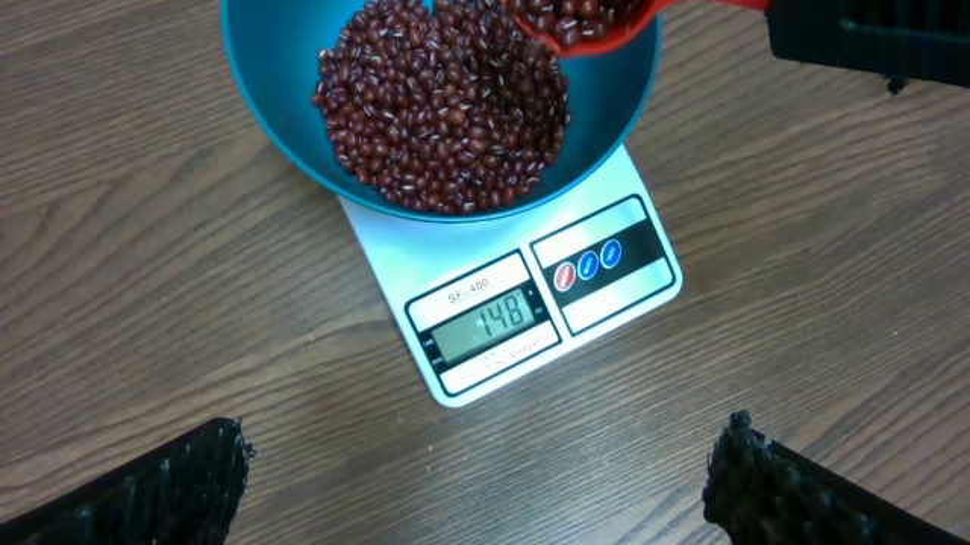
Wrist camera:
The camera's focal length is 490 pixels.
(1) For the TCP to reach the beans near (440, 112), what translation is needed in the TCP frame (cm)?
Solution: 2 centimetres left; 4 centimetres up; 16 centimetres forward
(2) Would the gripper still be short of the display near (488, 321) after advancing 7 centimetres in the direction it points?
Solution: Yes
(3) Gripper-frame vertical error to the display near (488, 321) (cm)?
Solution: 7 centimetres down
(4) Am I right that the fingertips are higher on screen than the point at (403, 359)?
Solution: No
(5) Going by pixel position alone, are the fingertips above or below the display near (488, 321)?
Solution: Below
